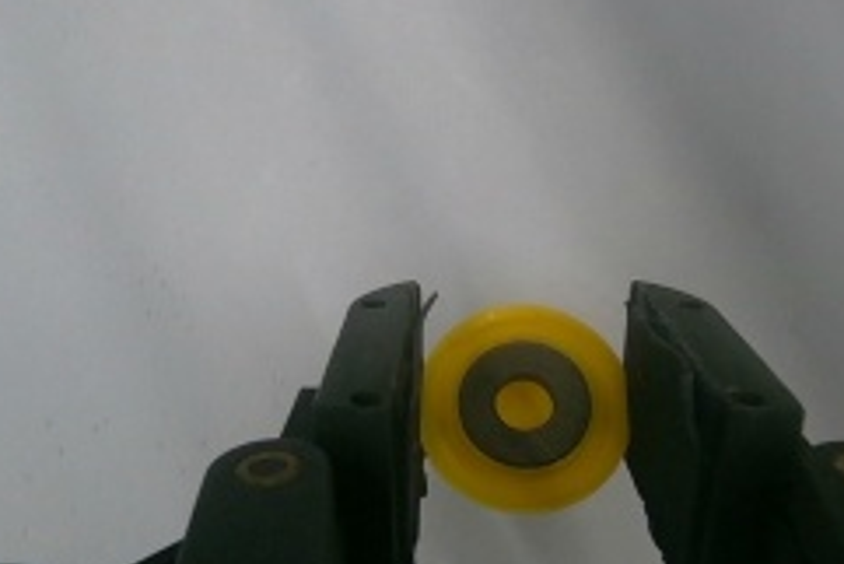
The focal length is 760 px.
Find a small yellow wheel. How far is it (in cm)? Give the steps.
Location: (523, 429)
Endpoints: (525, 306), (525, 509)
Apparent size = 509 − 306 = 203 px
Actual size ≈ 2.6 cm
Depth = focal length × actual size ÷ apparent size = 760 × 2.6 ÷ 203 = 9.7 cm
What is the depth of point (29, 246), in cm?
14.8
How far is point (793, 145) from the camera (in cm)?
14.1
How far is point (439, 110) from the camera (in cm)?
14.6
